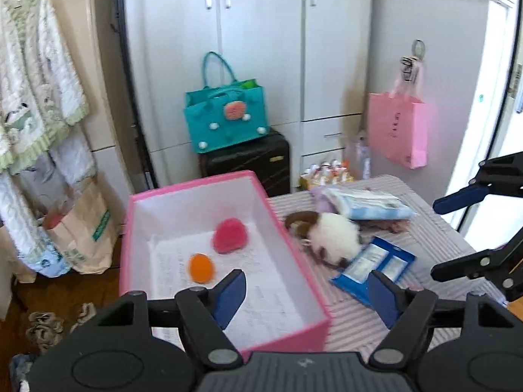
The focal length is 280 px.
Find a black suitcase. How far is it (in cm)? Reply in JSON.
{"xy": [246, 162], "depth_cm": 104.2}
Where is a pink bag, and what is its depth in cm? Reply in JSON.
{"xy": [398, 127], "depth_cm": 106.4}
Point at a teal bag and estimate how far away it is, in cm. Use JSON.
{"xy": [224, 118], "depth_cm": 94.9}
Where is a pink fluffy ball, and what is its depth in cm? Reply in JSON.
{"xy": [229, 235], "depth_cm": 44.5}
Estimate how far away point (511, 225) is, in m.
1.252
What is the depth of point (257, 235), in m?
0.486
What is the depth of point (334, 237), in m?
0.410
